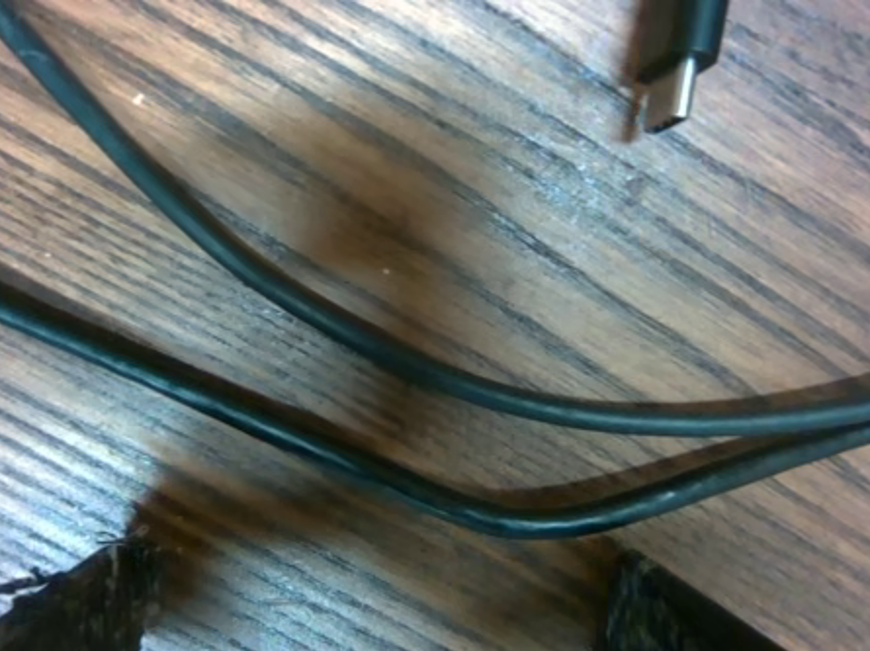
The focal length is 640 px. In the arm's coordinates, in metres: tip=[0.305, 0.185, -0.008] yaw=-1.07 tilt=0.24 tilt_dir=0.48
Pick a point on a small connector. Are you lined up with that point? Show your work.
Small connector: pixel (683, 32)
Where the gripper would land: (382, 570)
Gap right in the picture: about 0.036 m
Gap up in the picture: about 0.076 m
Picture right, in the arm's axes = (cos(yaw), sin(yaw)) = (cos(-1.07), sin(-1.07)) = (0.480, -0.877)
Picture up, in the arm's axes = (-sin(yaw), cos(yaw)) = (0.877, 0.480)
Move = gap right * picture right + gap up * picture up = 0.036 * (0.480, -0.877) + 0.076 * (0.877, 0.480) = (0.084, 0.005) m
New position = tip + move = (0.305, 0.185) + (0.084, 0.005) = (0.389, 0.190) m
Length of the move = sqrt(0.084^2 + 0.005^2) = 0.084 m
Lined up (within 0.02 m)? 0.084 >= 0.02, so no
